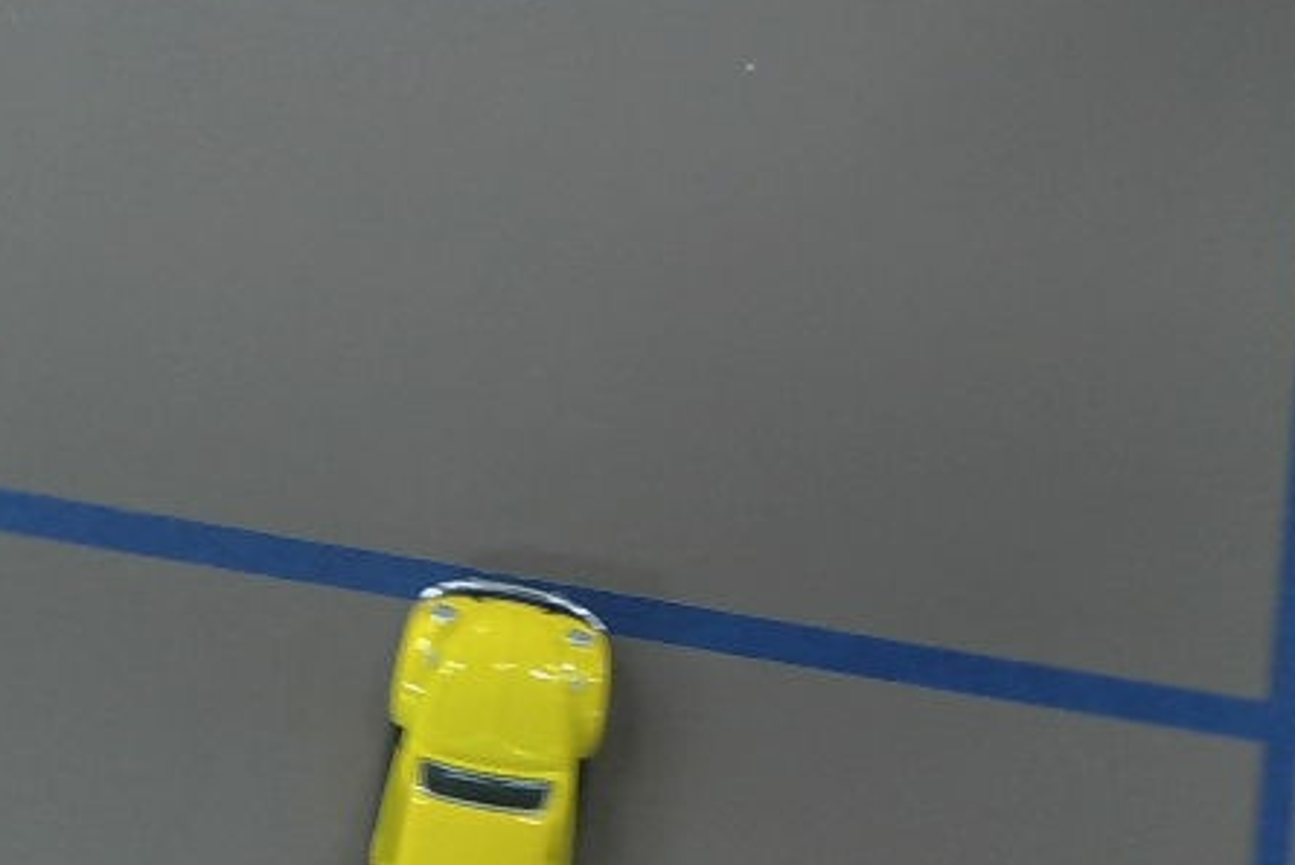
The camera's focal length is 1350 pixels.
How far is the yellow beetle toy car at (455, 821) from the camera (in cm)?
30.5
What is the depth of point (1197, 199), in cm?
34.8
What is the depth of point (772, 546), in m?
0.33
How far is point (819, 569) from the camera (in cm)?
33.4
